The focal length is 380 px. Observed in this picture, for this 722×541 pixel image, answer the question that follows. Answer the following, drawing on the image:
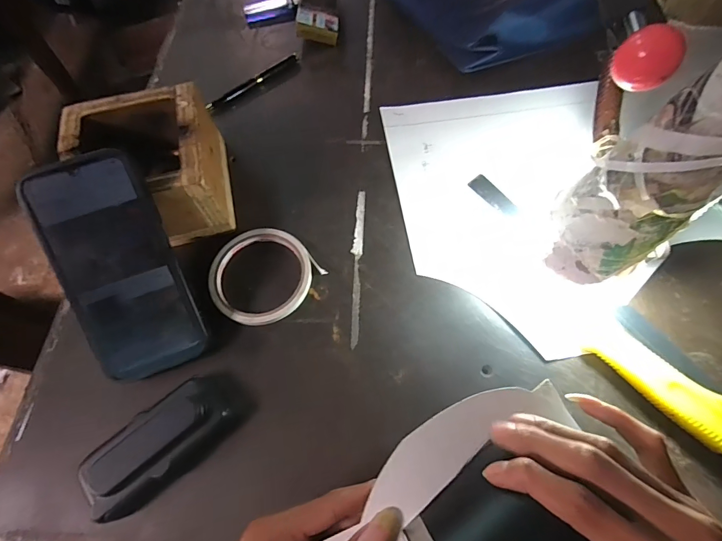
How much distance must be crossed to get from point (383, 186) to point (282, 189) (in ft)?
0.345

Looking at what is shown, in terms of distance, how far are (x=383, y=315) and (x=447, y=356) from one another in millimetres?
64

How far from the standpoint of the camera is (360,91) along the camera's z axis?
449 millimetres

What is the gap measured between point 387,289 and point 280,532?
19.5 centimetres

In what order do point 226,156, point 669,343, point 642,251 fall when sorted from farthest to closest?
point 226,156
point 669,343
point 642,251

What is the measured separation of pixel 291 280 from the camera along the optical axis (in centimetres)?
35.2

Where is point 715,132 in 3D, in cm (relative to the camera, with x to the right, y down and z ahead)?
(16.4, -6.4, 17.3)

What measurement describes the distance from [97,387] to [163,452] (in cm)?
9.8

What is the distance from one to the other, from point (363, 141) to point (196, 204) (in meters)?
0.191

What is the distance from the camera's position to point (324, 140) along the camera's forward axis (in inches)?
16.66

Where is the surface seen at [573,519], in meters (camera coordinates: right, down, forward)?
(0.101, 0.118, 0.181)

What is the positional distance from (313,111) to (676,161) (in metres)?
0.355

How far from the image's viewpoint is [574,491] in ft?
0.602

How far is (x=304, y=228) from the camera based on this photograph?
1.225 feet

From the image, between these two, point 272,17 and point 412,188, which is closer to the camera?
point 412,188

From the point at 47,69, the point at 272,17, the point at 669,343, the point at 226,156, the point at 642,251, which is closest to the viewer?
the point at 642,251

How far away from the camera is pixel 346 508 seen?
0.735 feet

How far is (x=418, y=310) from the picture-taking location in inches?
13.17

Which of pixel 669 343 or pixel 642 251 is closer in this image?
pixel 642 251

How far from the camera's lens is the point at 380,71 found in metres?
0.462

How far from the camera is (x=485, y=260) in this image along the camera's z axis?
0.355m

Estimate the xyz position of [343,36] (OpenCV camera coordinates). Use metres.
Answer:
(-0.022, -0.302, 0.489)
